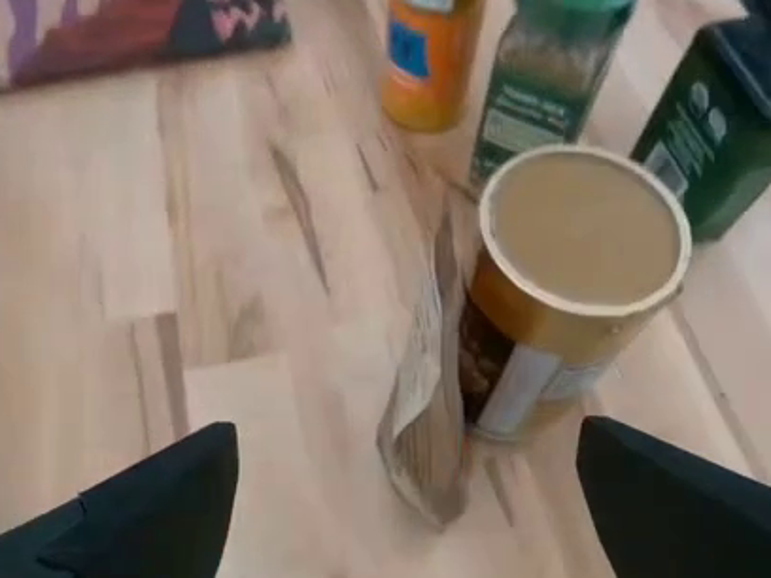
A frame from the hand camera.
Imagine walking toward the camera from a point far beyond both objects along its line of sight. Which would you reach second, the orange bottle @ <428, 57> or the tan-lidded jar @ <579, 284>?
The tan-lidded jar
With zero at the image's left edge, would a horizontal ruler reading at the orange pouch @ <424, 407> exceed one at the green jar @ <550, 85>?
No
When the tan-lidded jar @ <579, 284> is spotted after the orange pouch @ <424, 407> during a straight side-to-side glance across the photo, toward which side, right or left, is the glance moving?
Right
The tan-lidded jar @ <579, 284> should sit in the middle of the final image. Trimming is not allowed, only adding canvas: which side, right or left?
Right
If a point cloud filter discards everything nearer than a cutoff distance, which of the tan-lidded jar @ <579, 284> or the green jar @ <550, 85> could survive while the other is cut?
The green jar
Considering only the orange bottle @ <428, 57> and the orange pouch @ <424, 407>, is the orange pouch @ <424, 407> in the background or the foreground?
The foreground
